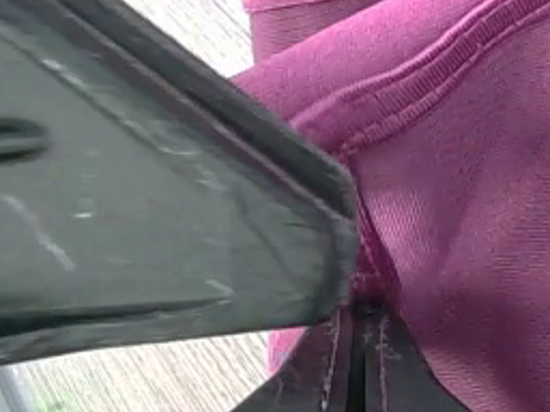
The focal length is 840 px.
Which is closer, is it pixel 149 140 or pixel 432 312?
pixel 149 140

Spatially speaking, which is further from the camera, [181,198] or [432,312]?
[432,312]

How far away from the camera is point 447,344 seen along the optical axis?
0.146m

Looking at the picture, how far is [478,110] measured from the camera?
5.37 inches

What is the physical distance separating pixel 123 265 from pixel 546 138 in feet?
0.237

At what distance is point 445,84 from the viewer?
136 mm

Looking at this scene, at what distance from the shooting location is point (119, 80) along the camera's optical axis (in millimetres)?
89

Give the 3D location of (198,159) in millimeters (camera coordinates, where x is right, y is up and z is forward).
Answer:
(-8, 5, 91)

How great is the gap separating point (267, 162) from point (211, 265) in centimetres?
1.3

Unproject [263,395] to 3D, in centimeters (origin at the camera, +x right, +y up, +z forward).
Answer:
(-0.1, -2.3, 10.1)

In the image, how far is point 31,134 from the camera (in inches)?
3.57

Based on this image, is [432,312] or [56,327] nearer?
[56,327]

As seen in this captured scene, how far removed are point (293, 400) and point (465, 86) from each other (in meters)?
0.064

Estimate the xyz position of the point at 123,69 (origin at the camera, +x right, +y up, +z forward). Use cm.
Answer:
(-1.5, 1.4, 9.0)

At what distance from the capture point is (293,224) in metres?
0.092

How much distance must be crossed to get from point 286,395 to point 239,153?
3.0cm

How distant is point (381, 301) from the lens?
144 mm

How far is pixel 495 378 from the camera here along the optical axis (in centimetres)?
14.2

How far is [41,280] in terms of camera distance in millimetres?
95

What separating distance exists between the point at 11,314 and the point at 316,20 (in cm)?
8.1
